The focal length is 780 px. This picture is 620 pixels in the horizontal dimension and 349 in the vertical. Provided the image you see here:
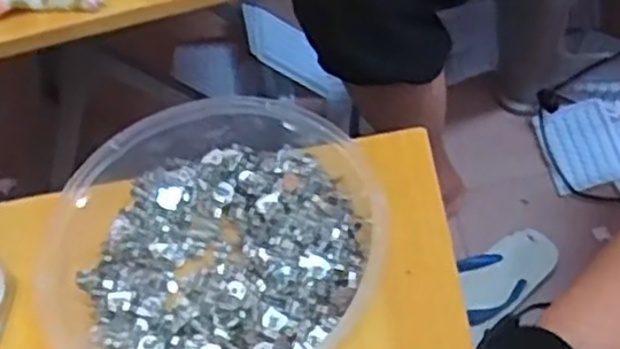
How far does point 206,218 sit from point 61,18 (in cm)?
20.7

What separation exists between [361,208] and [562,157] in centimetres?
64.8

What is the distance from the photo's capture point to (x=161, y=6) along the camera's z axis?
0.598m

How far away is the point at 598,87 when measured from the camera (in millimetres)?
1058

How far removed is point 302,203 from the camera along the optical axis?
1.455 feet

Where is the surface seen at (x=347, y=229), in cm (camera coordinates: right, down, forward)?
(2.2, 3.1, 43.5)

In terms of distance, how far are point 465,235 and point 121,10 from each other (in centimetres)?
53.2

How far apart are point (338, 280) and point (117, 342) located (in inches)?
4.89

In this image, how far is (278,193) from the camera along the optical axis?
1.495ft

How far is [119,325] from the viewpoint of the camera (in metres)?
0.439

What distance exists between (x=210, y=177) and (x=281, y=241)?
72mm

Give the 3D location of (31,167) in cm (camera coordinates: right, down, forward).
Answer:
(-38.9, -0.8, 116.2)

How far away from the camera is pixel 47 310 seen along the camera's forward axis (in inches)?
16.89

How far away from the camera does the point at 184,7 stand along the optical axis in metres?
0.601

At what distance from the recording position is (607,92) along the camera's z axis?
1058 mm

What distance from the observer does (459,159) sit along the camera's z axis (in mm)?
1010

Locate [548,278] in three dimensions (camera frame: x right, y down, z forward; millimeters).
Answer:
(292, 127, 919)

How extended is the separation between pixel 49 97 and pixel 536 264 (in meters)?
0.696
